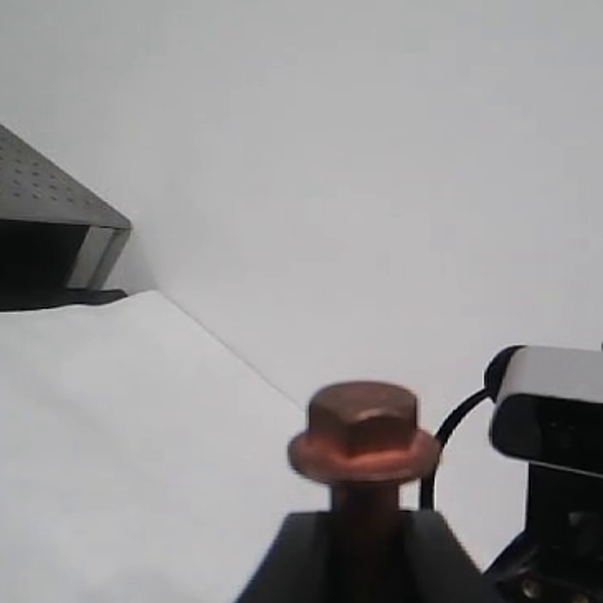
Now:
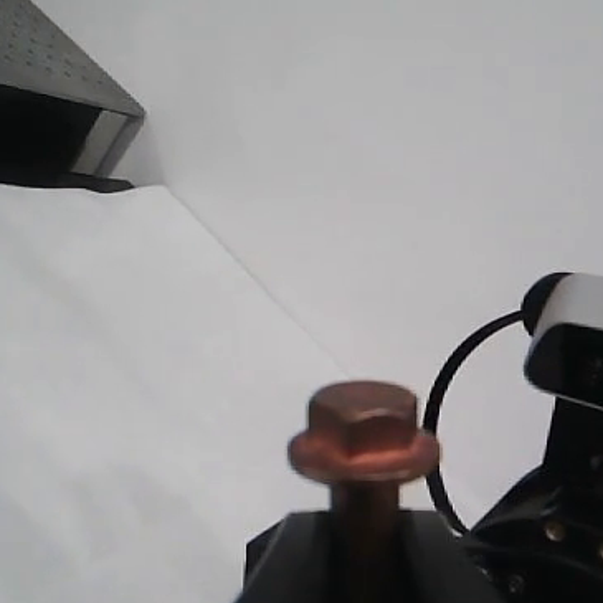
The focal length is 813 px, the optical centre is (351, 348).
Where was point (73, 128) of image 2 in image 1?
[63, 247]
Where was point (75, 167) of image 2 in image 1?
[68, 284]
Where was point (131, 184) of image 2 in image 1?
[124, 292]
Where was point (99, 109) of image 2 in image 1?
[87, 227]
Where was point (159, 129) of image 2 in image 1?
[147, 236]
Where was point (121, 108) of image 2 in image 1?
[108, 222]
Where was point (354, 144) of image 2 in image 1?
[332, 229]
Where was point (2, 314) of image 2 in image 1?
[9, 439]
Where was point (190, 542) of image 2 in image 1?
out of view
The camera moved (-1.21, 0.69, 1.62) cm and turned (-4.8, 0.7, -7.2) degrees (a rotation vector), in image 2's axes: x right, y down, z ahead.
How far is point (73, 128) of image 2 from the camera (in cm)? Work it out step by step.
In image 1: (63, 247)
Lens distortion: small
With the camera's turn undone = (63, 247) rotated by (4.8, -0.7, 7.2) degrees = (67, 140)
Disparity in y = 140 - 128 = 12 px
Pixels from centre = 140 - 348 = -208 px
Depth = (focal length · move down - pixels from centre · move ahead) / disparity = (813 · 0.69 - (-208) · 1.62) / 12 = (560.97 - (-336.96)) / 12 = 897.93 / 12 = 74.8 cm
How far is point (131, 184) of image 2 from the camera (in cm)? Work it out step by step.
In image 1: (124, 292)
Lens distortion: small
With the camera's turn undone = (124, 292) rotated by (4.8, -0.7, 7.2) degrees = (124, 194)
Disparity in y = 194 - 184 = 10 px
Pixels from centre = 194 - 348 = -154 px
Depth = (focal length · move down - pixels from centre · move ahead) / disparity = (813 · 0.69 - (-154) · 1.62) / 10 = (560.97 - (-249.48)) / 10 = 810.45 / 10 = 81.0 cm
